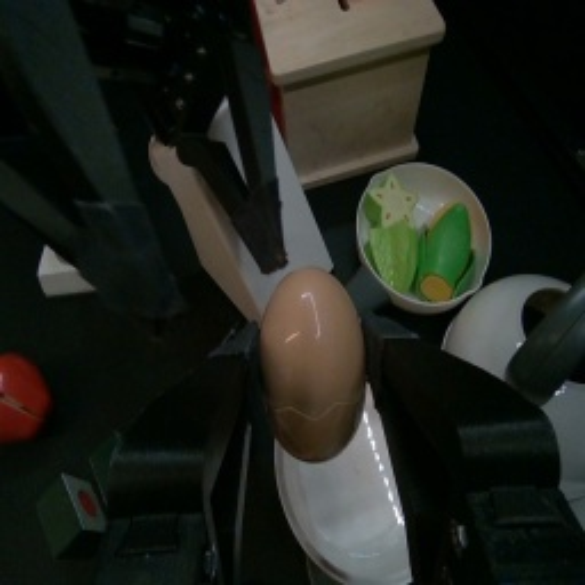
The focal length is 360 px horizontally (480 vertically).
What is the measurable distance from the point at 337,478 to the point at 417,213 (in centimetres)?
18.8

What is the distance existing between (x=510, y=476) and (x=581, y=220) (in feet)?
1.16

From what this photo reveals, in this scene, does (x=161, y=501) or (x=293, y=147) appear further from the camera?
(x=293, y=147)

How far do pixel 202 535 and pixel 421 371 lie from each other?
6.1cm

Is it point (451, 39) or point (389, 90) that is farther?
point (451, 39)

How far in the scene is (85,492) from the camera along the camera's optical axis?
0.853ft

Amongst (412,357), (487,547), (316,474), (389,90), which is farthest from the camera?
(389,90)

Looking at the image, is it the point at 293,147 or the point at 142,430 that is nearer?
the point at 142,430

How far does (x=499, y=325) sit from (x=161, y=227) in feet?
1.03

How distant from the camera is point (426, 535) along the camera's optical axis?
99mm

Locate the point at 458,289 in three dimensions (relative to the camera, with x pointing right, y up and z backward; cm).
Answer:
(13.5, 0.3, -29.0)

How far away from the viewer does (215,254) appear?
28.5 centimetres

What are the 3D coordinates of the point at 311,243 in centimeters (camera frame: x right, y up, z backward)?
(1.6, 3.1, -29.4)

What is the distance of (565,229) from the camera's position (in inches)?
12.96

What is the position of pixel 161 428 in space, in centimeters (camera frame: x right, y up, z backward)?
(-2.9, -2.2, -7.8)

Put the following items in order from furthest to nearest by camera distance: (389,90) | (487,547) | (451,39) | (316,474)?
(451,39), (389,90), (316,474), (487,547)

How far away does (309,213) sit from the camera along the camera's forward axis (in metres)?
0.29

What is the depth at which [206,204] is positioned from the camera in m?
0.24

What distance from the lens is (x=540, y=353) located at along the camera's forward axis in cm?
18.5

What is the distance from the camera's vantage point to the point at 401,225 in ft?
0.98

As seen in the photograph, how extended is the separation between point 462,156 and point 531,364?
23.5cm

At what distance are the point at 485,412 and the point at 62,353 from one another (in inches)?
13.82

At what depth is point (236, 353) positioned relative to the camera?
11.3cm
